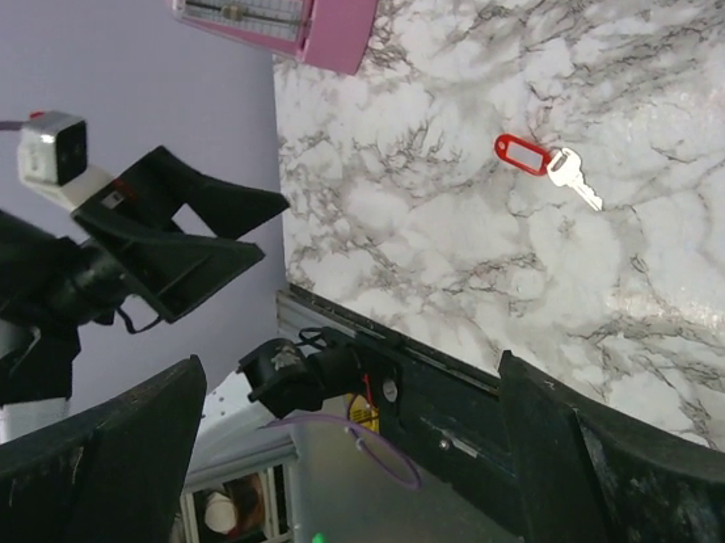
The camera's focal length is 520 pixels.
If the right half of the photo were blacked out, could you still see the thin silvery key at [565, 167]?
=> No.
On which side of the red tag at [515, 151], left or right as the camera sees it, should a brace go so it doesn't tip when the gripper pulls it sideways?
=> Left.
